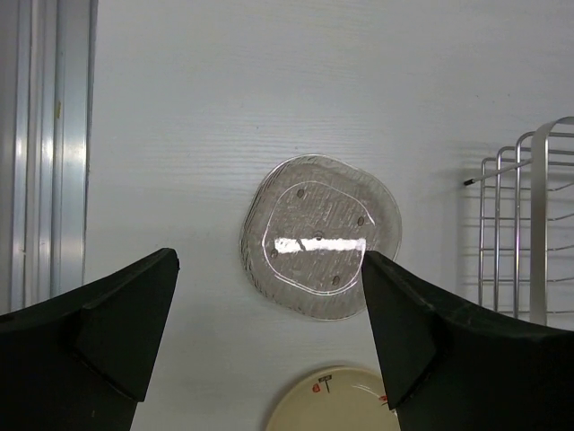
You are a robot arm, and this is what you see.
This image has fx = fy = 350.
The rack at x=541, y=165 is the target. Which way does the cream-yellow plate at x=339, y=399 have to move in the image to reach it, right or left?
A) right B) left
A) right

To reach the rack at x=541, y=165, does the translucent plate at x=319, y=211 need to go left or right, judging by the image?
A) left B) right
B) right

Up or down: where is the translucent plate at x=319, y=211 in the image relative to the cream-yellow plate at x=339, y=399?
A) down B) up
B) up

